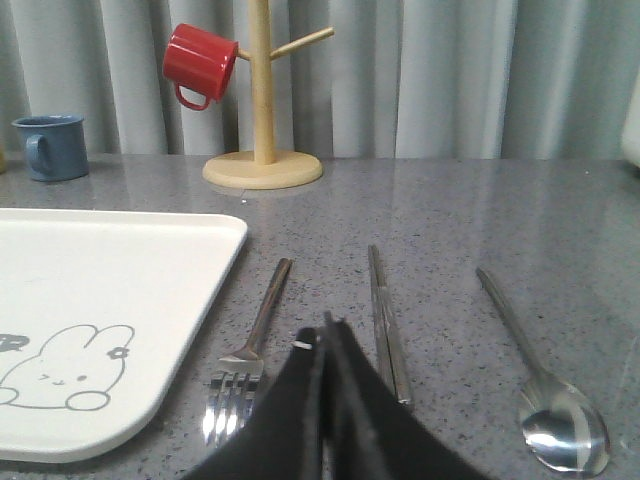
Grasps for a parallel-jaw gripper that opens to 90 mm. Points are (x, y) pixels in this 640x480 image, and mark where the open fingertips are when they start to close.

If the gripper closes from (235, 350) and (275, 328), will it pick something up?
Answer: No

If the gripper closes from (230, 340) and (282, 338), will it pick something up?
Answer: Yes

